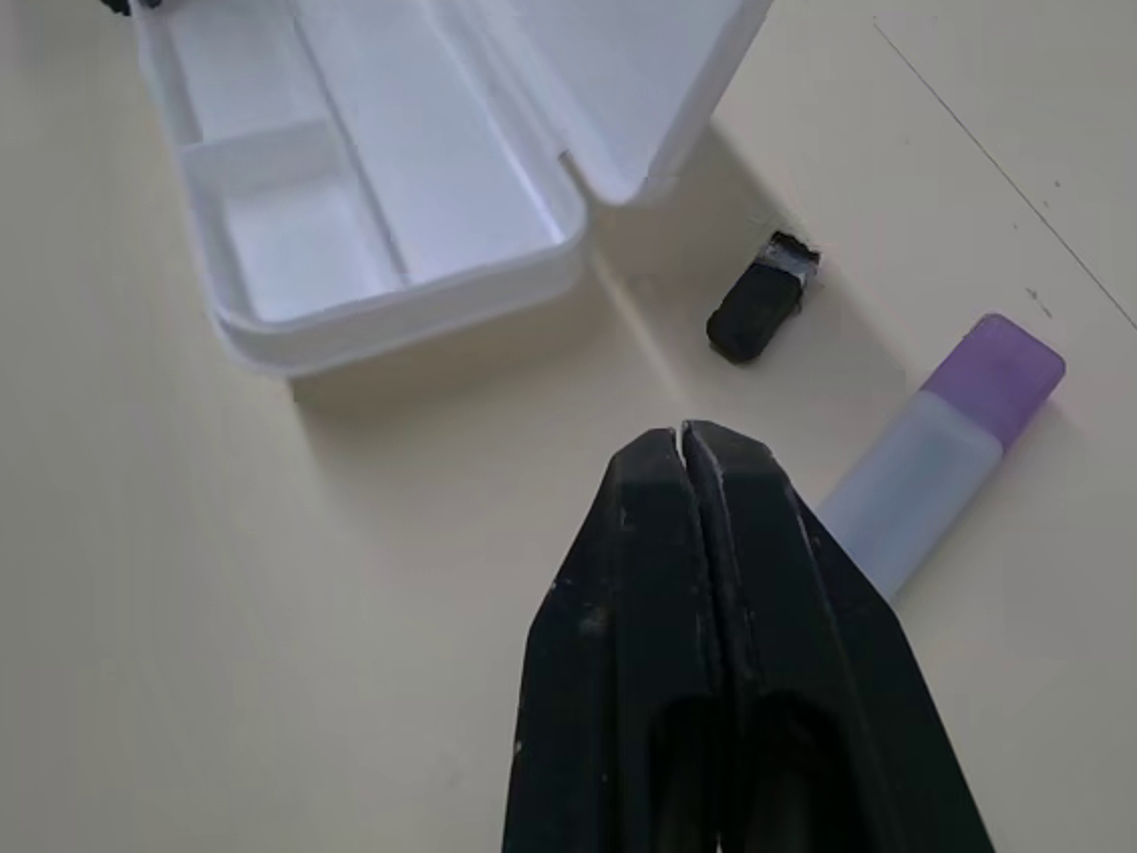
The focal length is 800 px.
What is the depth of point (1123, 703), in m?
0.18
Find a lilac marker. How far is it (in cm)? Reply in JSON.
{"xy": [904, 495], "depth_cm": 18.9}
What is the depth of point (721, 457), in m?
0.08
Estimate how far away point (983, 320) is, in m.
0.22
